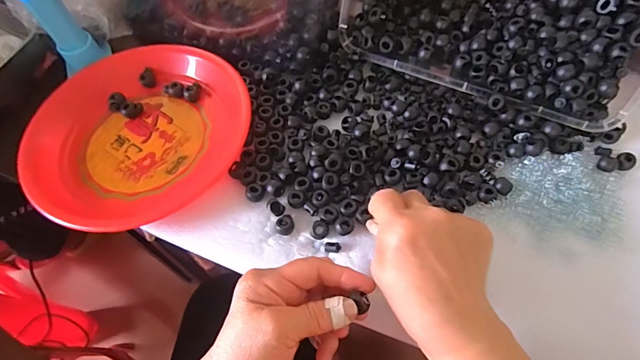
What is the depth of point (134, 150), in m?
0.388
